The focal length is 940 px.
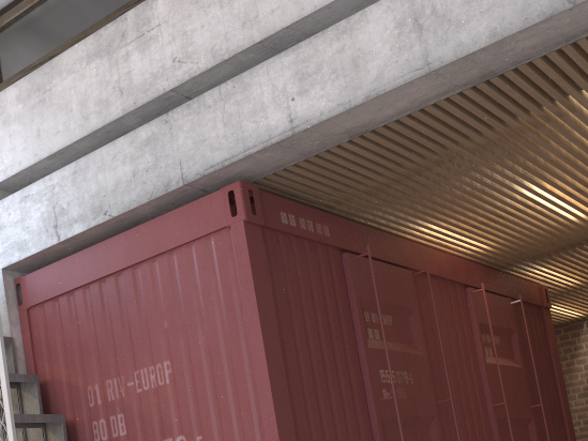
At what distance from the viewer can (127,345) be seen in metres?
5.58

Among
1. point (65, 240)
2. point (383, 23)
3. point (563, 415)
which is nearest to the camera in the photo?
point (383, 23)

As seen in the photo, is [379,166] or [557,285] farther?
[557,285]

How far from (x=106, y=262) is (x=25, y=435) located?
1225 mm

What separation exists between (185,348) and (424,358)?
1954mm

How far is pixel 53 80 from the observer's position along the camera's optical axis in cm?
612

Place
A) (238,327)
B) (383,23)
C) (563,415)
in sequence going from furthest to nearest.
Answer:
(563,415)
(238,327)
(383,23)

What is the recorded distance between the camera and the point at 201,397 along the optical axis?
519cm

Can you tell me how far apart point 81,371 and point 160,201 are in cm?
119

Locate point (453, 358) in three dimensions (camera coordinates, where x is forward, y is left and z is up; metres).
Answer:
(7.04, -1.20, -1.02)

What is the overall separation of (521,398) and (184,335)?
11.9 feet

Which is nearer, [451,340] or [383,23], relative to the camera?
[383,23]

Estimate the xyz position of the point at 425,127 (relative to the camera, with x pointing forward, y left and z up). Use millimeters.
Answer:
(5217, -697, 474)

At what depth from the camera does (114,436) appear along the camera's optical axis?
18.1 ft

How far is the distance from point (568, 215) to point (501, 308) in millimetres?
1087

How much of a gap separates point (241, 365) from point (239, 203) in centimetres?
88

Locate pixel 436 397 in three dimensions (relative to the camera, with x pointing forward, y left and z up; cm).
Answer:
(659, -102, -124)

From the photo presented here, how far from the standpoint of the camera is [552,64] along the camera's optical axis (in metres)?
4.83

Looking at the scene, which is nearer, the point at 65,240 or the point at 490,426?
the point at 65,240

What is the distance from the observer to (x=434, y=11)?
4636 millimetres

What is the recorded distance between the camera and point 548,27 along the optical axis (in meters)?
4.39

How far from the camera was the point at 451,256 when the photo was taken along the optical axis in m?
7.48

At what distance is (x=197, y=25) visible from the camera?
216 inches
